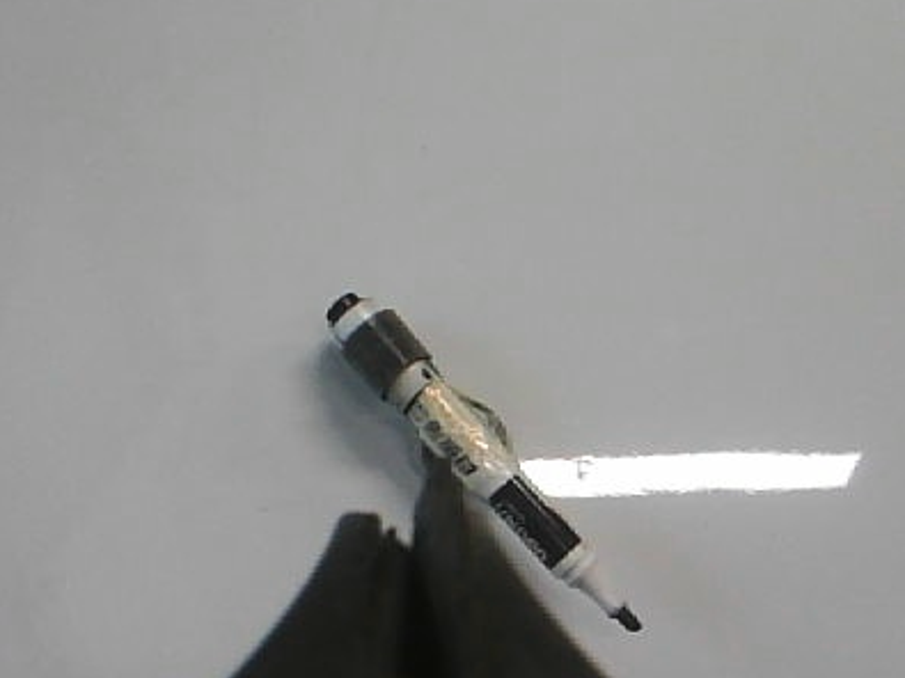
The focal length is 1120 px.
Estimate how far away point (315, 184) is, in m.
0.391
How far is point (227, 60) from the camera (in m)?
0.400
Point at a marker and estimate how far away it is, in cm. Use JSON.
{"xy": [397, 365], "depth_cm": 35.4}
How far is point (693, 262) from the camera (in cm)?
38.6
